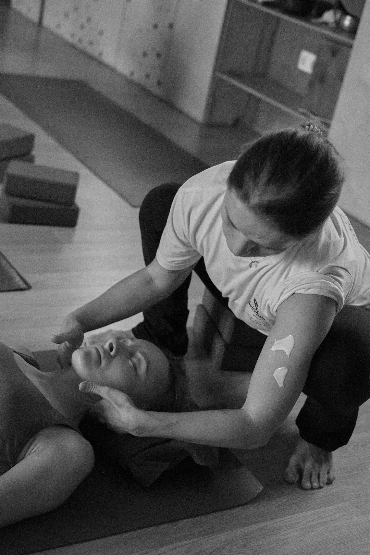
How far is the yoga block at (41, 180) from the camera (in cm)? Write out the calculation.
Edge pixels: (5, 176), (76, 189)
Real span ~ 23.8 cm
Span in the image = sqrt((76 - 5)**2 + (189 - 176)**2) = 72 px
Focal length ~ 820 px
Depth = focal length * real span / span in the image = 820 * 23.8 / 72 = 271.1 cm
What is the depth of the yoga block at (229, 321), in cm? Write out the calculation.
Edge pixels: (202, 298), (262, 346)
Real span ~ 19.8 cm
Span in the image = sqrt((262 - 202)**2 + (346 - 298)**2) = 77 px
Depth = focal length * real span / span in the image = 820 * 19.8 / 77 = 210.9 cm
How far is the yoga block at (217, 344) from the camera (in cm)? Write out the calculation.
Edge pixels: (193, 325), (254, 368)
Real span ~ 19.3 cm
Span in the image = sqrt((254 - 193)**2 + (368 - 325)**2) = 75 px
Depth = focal length * real span / span in the image = 820 * 19.3 / 75 = 211.0 cm
